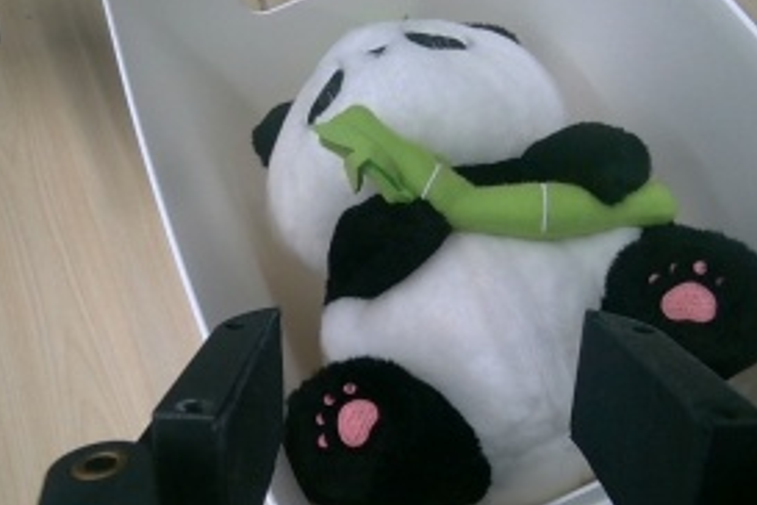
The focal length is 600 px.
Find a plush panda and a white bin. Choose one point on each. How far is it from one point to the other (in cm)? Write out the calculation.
Plush panda: at (431, 412), depth: about 18.1 cm
White bin: at (664, 62), depth: about 22.5 cm
Gap in the image plane: about 15.4 cm
Depth gap = 22.5 - 18.1 = 4.4 cm
Straight-line distance = sqrt(gap in the image plane^2 + depth gap^2) = sqrt(15.4^2 + 4.4^2) = 16.0 cm
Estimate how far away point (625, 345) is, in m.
0.088
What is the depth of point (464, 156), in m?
0.228
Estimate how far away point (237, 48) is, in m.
0.295
